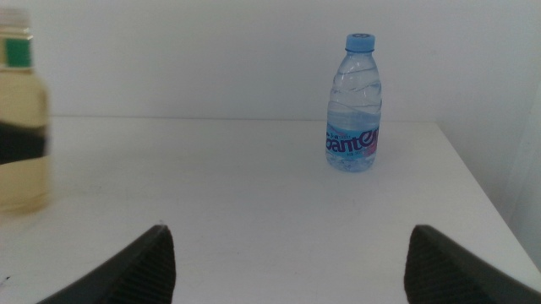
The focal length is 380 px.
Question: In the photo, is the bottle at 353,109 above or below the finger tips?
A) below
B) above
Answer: B) above

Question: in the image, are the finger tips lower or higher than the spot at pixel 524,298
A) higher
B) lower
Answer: A) higher

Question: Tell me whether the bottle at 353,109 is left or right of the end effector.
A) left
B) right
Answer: B) right

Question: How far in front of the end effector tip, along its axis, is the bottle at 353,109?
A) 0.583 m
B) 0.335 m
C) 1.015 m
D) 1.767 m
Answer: B) 0.335 m

